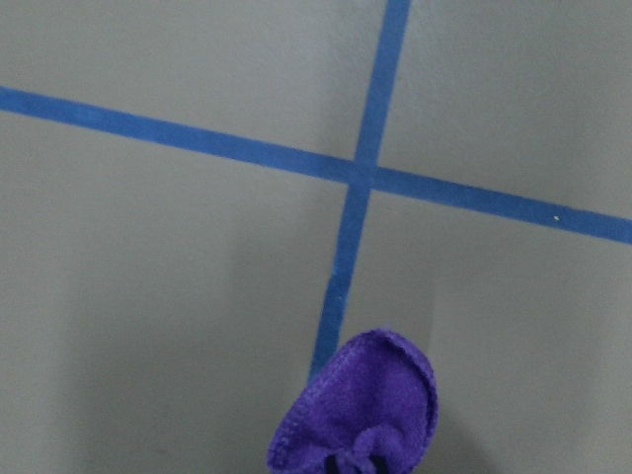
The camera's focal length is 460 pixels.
Distance of the surface at (205, 144) from the lens?
1. 15 centimetres
2. 22 centimetres
3. 10 centimetres
Answer:
2
Tell me how far into the scene the surface at (410, 149) sits, measured from the camera.
1. 22 centimetres
2. 9 centimetres
3. 14 centimetres
4. 35 centimetres
Answer:
1
How far are the surface at (551, 74) and the surface at (404, 196) from each other?
1. 9 centimetres
2. 4 centimetres
Answer:
1
Measure the straight-line distance from the surface at (293, 238) to the surface at (410, 149).
1. 7 centimetres
2. 2 centimetres
3. 13 centimetres
4. 4 centimetres
Answer:
1
Estimate the distance from the camera to the surface at (404, 196).
1. 22 centimetres
2. 10 centimetres
3. 5 centimetres
Answer:
1
How far is the surface at (526, 65) from the surface at (523, 289)?
1. 3 centimetres
2. 6 centimetres
3. 11 centimetres
Answer:
3
Depth of the surface at (293, 238) from the viewer?
1. 35 centimetres
2. 56 centimetres
3. 22 centimetres
Answer:
3
Checking: how far is the surface at (523, 289) from my camera right now?
1. 10 centimetres
2. 32 centimetres
3. 22 centimetres
4. 15 centimetres
Answer:
3
